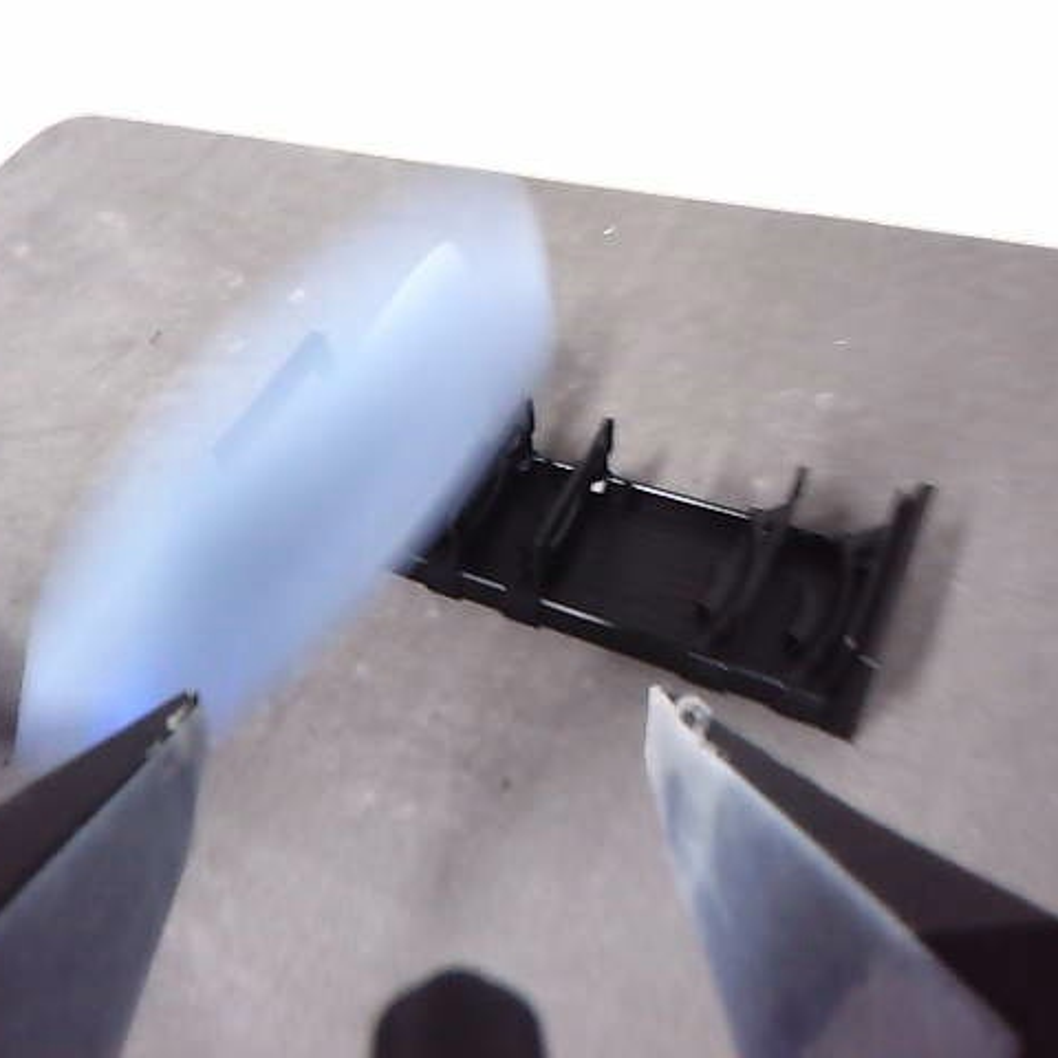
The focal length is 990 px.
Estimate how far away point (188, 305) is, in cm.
82.7
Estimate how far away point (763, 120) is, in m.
0.730
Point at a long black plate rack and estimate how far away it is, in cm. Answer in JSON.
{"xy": [763, 607], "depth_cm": 56.4}
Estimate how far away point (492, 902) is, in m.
0.498
